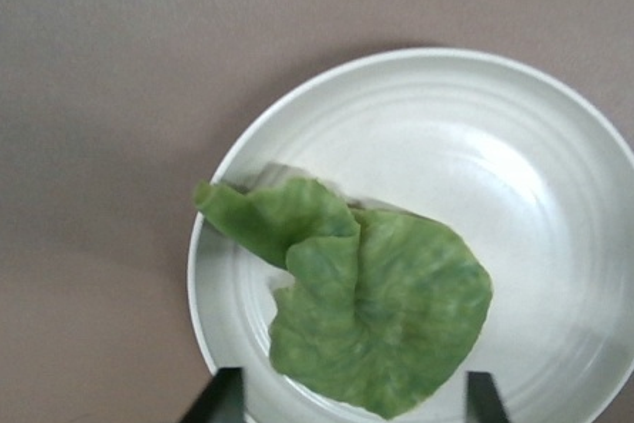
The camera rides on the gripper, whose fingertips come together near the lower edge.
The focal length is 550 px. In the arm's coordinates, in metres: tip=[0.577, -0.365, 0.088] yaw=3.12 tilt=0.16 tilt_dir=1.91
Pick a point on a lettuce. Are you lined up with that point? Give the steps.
Lettuce: pixel (379, 318)
Spot straight below the gripper: (355, 306)
Error right in the image ≈ 0.010 m
Error up in the image ≈ -0.007 m
Image right, in the arm's axes = (cos(yaw), sin(yaw)) = (cos(3.12), sin(3.12)) = (-1.000, 0.022)
Image up, in the arm's axes = (-sin(yaw), cos(yaw)) = (-0.022, -1.000)
Move = error right × image right + error up × image up = 0.010 × (-1.000, 0.022) + (-0.007) × (-0.022, -1.000) = (-0.010, 0.007) m
Goal = tip + move = (0.577, -0.365) + (-0.010, 0.007) = (0.567, -0.358) m
Length of the move = √((-0.010)² + 0.007²) = 0.012 m
Lined up (within 0.02 m)? 0.012 < 0.02, so yes
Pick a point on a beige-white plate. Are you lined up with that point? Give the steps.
Beige-white plate: pixel (465, 138)
Spot straight below the gripper: (355, 306)
Error right in the image ≈ 0.049 m
Error up in the image ≈ 0.069 m
Image right, in the arm's axes = (cos(yaw), sin(yaw)) = (cos(3.12), sin(3.12)) = (-1.000, 0.022)
Image up, in the arm's axes = (-sin(yaw), cos(yaw)) = (-0.022, -1.000)
Move = error right × image right + error up × image up = 0.049 × (-1.000, 0.022) + 0.069 × (-0.022, -1.000) = (-0.051, -0.068) m
Goal = tip + move = (0.577, -0.365) + (-0.051, -0.068) = (0.526, -0.433) m
Length of the move = √((-0.051)² + (-0.068)²) = 0.085 m
Lined up (within 0.02 m)? 0.085 ≥ 0.02, so no
